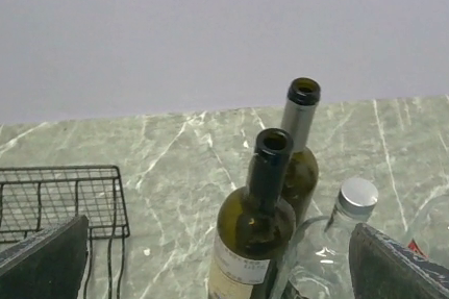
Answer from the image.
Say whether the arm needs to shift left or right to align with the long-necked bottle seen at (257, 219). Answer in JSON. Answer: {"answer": "right"}
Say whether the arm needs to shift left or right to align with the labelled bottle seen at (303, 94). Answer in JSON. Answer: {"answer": "right"}
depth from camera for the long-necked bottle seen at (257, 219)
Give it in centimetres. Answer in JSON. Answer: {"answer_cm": 40}
